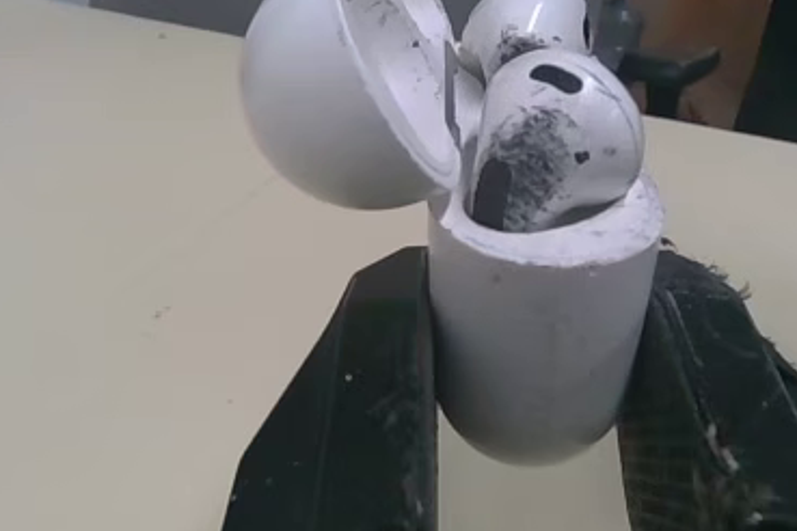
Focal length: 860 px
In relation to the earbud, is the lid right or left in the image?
left
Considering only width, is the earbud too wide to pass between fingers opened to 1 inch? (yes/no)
no
